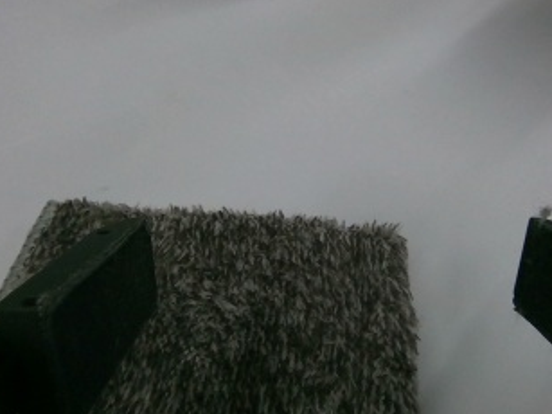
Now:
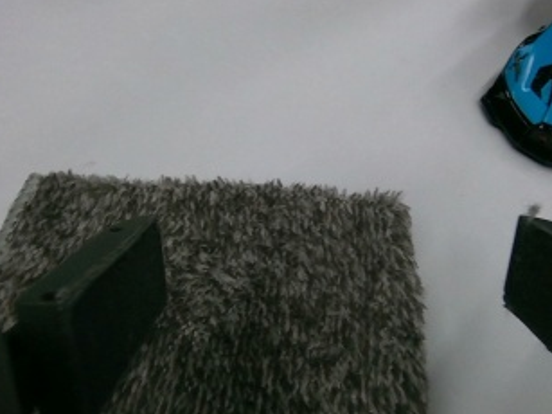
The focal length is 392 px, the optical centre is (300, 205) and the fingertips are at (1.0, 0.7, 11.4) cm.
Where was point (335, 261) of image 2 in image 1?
[333, 291]
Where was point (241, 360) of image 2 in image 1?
[239, 387]
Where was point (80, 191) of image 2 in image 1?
[93, 218]
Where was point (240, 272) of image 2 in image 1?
[241, 300]
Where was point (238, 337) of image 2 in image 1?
[237, 364]
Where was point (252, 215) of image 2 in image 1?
[254, 245]
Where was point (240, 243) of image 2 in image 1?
[242, 272]
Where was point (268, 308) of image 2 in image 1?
[267, 336]
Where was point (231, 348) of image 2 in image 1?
[230, 374]
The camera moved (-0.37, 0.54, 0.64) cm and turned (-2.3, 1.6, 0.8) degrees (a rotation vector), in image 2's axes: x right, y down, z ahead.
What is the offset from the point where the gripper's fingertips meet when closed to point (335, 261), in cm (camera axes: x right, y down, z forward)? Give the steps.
In image 1: (333, 291)
Lens distortion: small
Corrected for the turn = (333, 291) rotated by (2.3, -1.6, -0.8) degrees = (323, 274)
Shift in y = 274 - 261 = 13 px
Pixels from centre = 274 - 205 = 69 px
Depth = (focal length * move down - pixels from centre * move ahead) / shift = (392 * 0.54 - 69 * 0.64) / 13 = (211.68 - 44.16) / 13 = 167.52 / 13 = 12.9 cm
Right of the camera = (x - centre x) * depth / focal length = (335 - 300) * 12.9 / 392 = 1.2 cm
Down from the camera = (y - centre y) * depth / focal length = (261 - 205) * 12.9 / 392 = 1.8 cm
Offset = (right, down, depth) - fingertips = (1.2, 1.8, 12.9) - (1.0, 0.7, 11.4) = (0.2, 1.1, 1.5) cm
Would closing now pinch that exact spot? maybe
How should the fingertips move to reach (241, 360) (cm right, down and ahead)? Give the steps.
In image 1: (239, 387)
Lens distortion: small
Corrected for the turn = (239, 387) rotated by (2.3, -1.6, -0.8) degrees = (231, 370)
Shift in x = 231 - 241 = -10 px
Pixels from centre = 231 - 300 = -69 px
Depth = (focal length * move right - pixels from centre * move ahead) / shift = (392 * (-0.37) - (-69) * 0.64) / (-10) = (-145.04 - (-44.16)) / (-10) = -100.88 / (-10) = 10.1 cm
Right of the camera = (x - centre x) * depth / focal length = (241 - 300) * 10.1 / 392 = -1.5 cm
Down from the camera = (y - centre y) * depth / focal length = (360 - 205) * 10.1 / 392 = 4.0 cm
Offset = (right, down, depth) - fingertips = (-1.5, 4.0, 10.1) - (1.0, 0.7, 11.4) = (-2.5, 3.3, -1.3) cm
Would closing now pinch that exact spot? no
